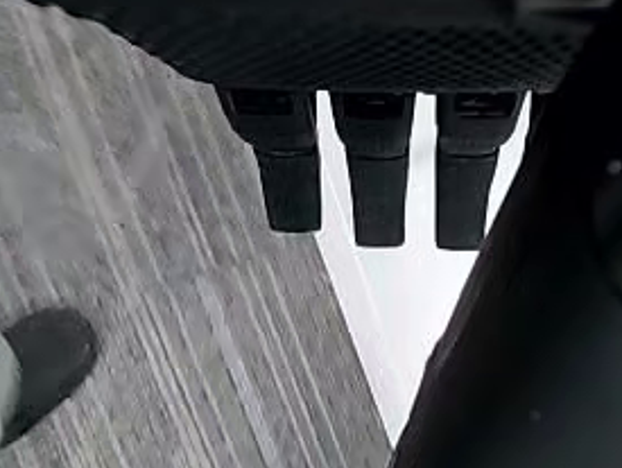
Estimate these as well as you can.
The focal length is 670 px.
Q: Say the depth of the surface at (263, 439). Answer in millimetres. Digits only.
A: 593
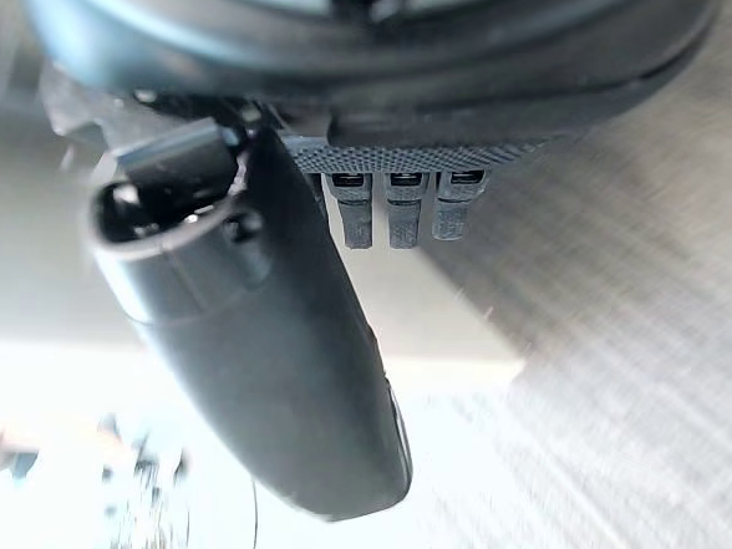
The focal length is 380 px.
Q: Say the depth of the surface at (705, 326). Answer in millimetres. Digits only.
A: 485
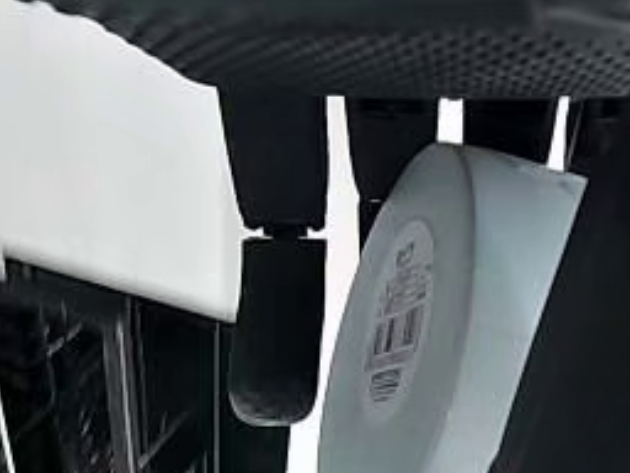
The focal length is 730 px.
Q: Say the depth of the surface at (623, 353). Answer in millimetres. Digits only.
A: 49
